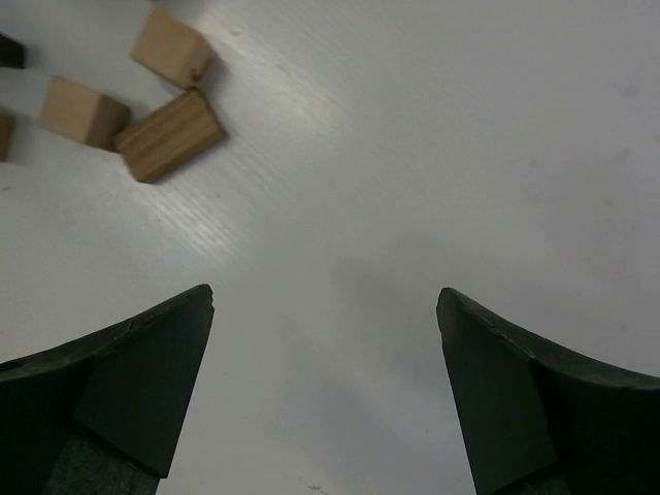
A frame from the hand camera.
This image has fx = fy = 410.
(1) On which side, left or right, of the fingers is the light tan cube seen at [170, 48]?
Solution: Left.
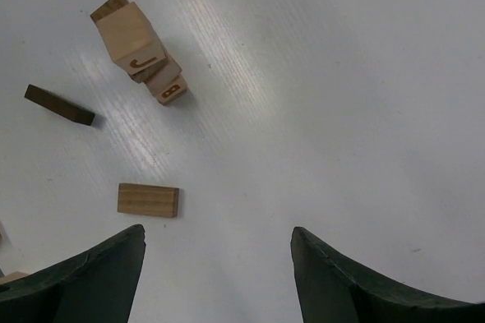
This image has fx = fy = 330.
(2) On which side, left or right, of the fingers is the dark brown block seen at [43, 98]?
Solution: Left.
